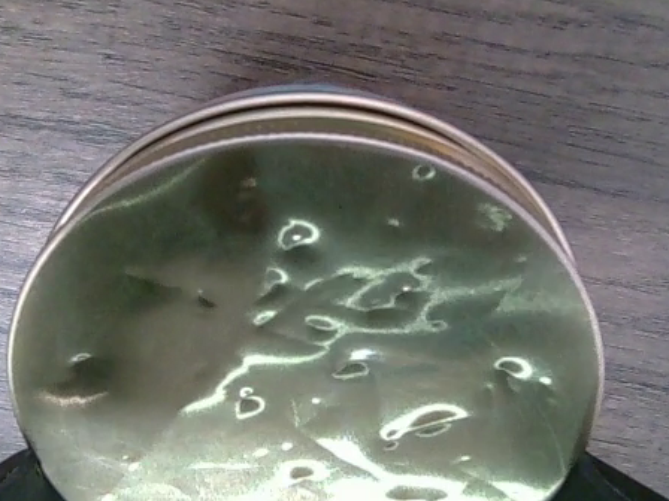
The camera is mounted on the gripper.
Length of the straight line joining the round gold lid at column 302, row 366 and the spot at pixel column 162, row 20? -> 9.0 cm.
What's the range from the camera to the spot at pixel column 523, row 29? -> 13.3 cm.
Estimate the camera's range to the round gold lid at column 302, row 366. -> 7.8 cm.
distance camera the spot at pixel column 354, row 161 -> 6.8 cm.
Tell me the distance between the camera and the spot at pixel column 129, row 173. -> 6.9 cm.
